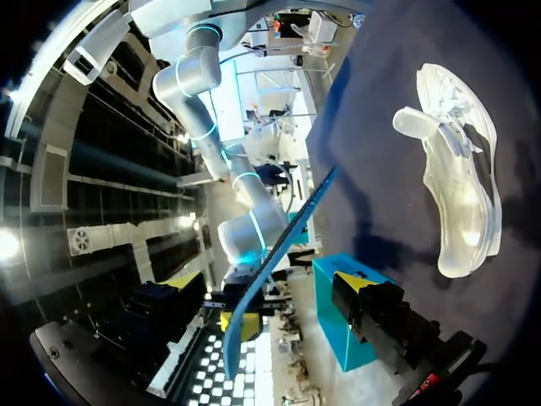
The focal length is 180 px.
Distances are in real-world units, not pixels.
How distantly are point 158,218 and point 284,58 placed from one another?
17.774ft

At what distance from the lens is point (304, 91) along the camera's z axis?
8.343 feet

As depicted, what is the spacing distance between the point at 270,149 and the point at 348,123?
555.6 cm

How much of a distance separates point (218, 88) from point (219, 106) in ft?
0.80

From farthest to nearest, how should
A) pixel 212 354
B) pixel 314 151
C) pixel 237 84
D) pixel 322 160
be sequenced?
1. pixel 212 354
2. pixel 237 84
3. pixel 314 151
4. pixel 322 160

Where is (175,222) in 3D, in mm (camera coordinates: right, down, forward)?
(-3316, 524, 5732)

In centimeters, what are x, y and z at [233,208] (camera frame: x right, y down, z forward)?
(-141.7, 5.0, 714.0)

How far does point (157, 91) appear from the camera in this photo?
328mm

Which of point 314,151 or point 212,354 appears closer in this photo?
point 314,151

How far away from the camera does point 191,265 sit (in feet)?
20.80

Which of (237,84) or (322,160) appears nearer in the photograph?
(322,160)

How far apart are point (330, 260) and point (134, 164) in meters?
5.15

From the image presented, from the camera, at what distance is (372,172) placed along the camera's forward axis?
0.42 metres

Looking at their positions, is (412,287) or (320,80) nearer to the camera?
(412,287)

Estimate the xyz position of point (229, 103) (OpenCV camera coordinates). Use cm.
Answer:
(-45.3, -119.4, 178.0)

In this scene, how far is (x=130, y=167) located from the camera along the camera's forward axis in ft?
11.81

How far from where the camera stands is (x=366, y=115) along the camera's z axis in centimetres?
37.9

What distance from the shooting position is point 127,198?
138.19 inches

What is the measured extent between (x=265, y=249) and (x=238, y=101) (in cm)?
190.3

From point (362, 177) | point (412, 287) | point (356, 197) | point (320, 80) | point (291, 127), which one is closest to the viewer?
point (412, 287)

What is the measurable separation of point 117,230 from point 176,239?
2.67m

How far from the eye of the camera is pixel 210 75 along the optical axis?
0.34 m

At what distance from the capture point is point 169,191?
5.45m
